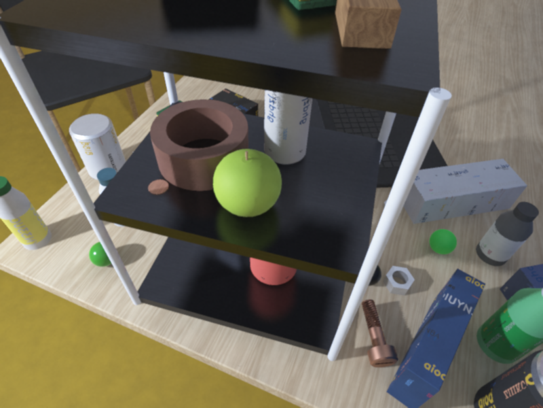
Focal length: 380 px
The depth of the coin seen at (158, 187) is 44 centimetres.
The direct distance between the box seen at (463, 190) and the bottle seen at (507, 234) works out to 11 centimetres.
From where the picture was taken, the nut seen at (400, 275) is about 61 centimetres away.
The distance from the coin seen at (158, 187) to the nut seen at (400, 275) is 41 centimetres.
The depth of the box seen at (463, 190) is 66 centimetres.
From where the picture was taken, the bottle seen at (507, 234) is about 59 centimetres away.
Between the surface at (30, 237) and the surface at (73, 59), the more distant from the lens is the surface at (73, 59).
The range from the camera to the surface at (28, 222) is 60 centimetres.
